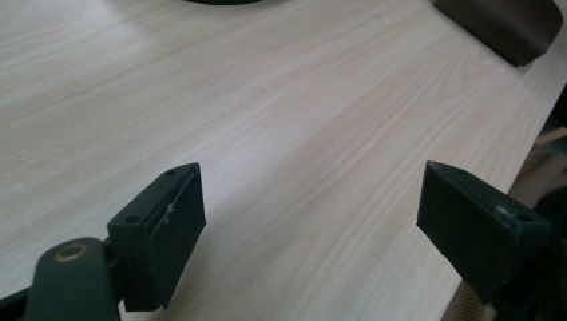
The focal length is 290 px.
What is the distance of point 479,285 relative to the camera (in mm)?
71

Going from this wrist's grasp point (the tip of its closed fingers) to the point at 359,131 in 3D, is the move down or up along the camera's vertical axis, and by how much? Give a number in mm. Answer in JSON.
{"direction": "up", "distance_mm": 25}

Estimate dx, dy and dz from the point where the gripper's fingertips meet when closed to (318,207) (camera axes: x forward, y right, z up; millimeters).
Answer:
(32, 8, -16)

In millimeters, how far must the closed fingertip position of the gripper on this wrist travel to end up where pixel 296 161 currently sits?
40

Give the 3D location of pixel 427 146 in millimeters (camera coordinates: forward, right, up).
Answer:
(184, 91, 9)

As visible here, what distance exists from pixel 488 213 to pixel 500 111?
0.660 ft

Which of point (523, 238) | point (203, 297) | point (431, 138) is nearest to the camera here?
point (523, 238)

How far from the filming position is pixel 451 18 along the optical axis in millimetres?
257

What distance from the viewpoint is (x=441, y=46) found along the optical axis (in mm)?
236

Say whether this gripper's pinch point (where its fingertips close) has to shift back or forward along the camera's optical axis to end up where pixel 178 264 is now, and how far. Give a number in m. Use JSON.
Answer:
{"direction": "back", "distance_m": 0.035}

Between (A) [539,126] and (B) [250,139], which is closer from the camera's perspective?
(B) [250,139]

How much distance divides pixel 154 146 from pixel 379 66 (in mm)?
156

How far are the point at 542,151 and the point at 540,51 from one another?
0.127m

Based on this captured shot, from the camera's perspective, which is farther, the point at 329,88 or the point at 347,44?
the point at 347,44

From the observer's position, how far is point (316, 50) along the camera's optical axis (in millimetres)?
191

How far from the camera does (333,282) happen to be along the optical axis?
0.433 ft

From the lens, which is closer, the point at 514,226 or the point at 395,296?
the point at 514,226

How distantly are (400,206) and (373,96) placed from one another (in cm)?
7.3

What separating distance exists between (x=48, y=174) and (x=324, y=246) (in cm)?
12.2

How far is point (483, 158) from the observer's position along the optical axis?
194 mm

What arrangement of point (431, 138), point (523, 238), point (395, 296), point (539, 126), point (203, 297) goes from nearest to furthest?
point (523, 238), point (203, 297), point (395, 296), point (431, 138), point (539, 126)

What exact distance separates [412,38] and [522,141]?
4.43 inches

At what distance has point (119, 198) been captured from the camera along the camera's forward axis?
12.1cm

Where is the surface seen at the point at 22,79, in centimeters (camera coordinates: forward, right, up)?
(12.9, -11.8, 3.6)

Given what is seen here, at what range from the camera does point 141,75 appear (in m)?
0.147

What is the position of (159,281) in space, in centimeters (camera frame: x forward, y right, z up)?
(6.8, -2.9, -2.8)

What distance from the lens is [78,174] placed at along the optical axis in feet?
0.395
